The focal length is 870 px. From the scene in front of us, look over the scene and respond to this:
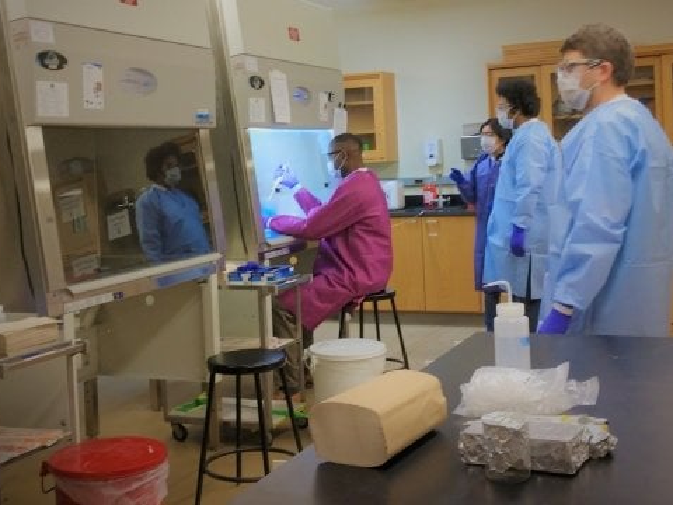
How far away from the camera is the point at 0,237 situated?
2.76 m

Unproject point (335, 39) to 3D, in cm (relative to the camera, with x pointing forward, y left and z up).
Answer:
(458, 0, 112)

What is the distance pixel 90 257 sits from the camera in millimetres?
2888

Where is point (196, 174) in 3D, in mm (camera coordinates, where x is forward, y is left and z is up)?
(3425, 550, 307)

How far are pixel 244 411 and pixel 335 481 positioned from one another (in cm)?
286

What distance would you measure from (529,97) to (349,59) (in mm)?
3199

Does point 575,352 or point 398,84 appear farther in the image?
point 398,84

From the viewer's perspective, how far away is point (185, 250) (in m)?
3.41

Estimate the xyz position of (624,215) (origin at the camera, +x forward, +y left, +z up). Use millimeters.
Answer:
(2139, -710, 92)

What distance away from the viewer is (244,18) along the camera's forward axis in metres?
3.78

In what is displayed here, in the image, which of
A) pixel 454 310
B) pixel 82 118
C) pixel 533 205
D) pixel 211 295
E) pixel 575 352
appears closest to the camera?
pixel 575 352

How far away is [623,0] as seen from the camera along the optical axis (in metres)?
6.55

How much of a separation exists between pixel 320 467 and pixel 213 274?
7.46 feet

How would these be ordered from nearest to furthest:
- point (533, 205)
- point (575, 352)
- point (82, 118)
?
point (575, 352) → point (82, 118) → point (533, 205)

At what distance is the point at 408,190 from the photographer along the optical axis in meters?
7.32

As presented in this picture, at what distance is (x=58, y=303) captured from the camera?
2.68 m

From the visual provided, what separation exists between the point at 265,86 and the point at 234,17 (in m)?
0.33

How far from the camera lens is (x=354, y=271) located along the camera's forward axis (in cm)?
437

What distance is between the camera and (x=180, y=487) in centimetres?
339

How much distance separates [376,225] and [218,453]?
4.62 ft

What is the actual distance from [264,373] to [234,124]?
3.70 ft

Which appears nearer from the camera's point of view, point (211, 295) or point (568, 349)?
point (568, 349)

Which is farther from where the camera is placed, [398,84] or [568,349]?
[398,84]
